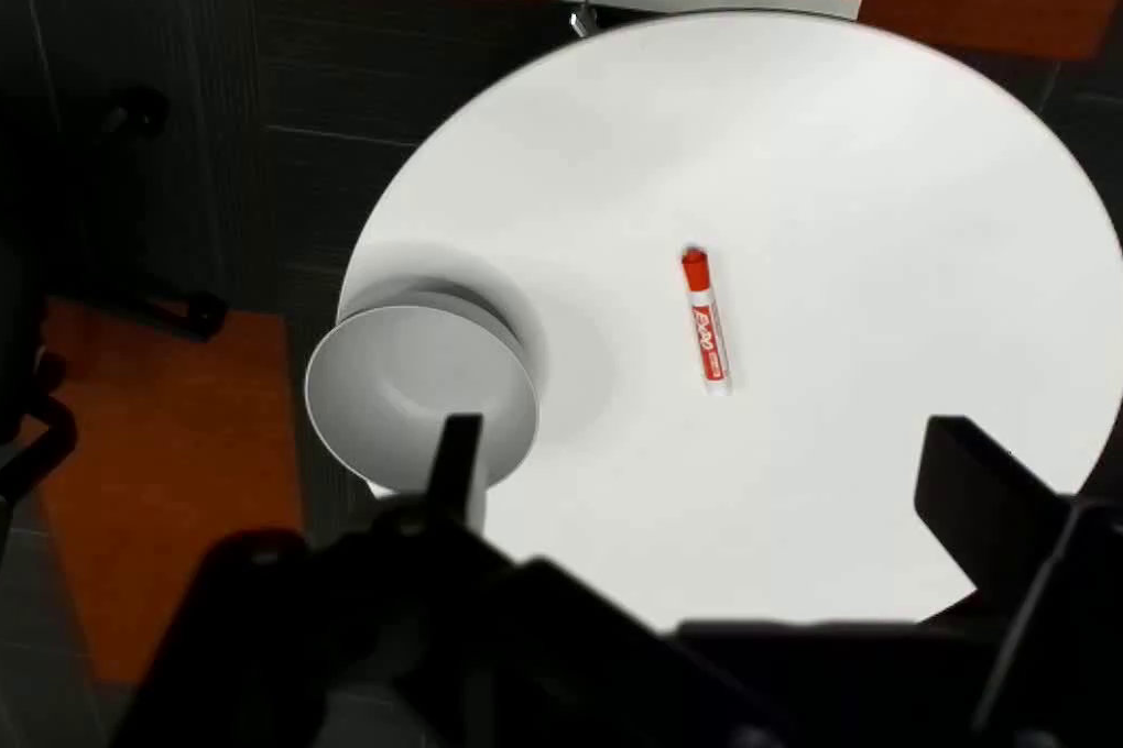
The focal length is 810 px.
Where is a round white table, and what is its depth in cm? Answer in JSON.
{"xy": [938, 177], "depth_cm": 53.0}
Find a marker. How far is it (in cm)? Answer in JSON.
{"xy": [707, 325], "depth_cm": 59.1}
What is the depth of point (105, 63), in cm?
124.8
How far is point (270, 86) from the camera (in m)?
1.24
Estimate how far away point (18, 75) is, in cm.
127.0
